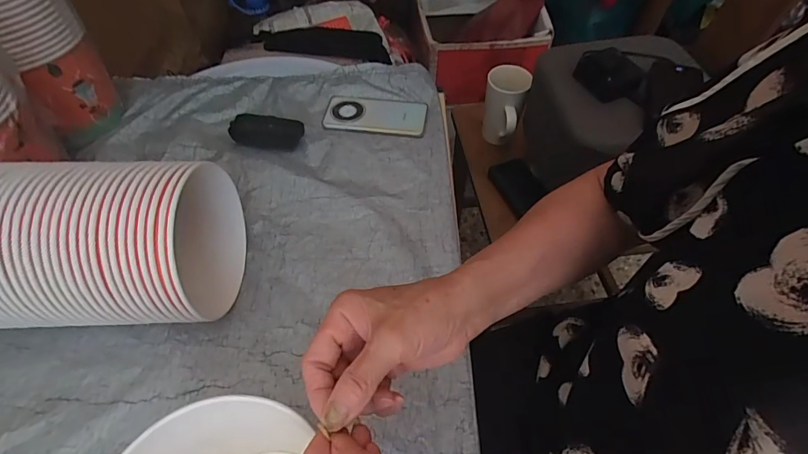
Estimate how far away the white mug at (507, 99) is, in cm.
82.5
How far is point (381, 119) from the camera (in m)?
0.660
